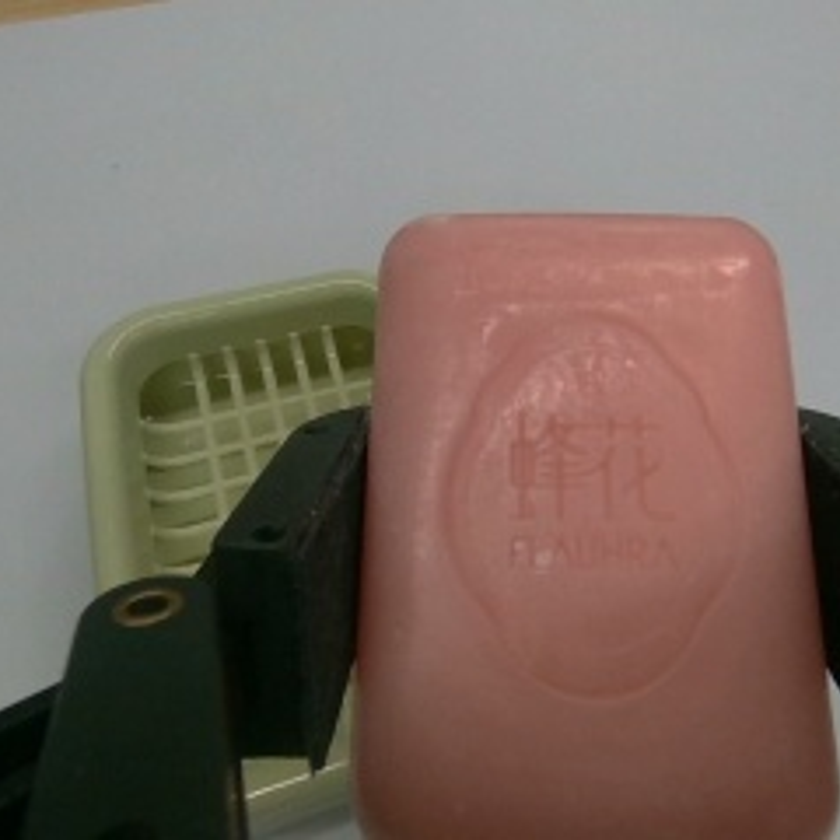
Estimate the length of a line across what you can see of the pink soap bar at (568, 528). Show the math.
Actual size ~ 4.5 cm
Edges: (369, 528), (806, 528)
Size in the image = 806 - 369 = 437 px
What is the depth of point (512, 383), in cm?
7.8
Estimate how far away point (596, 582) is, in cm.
7.2
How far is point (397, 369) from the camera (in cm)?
8.0
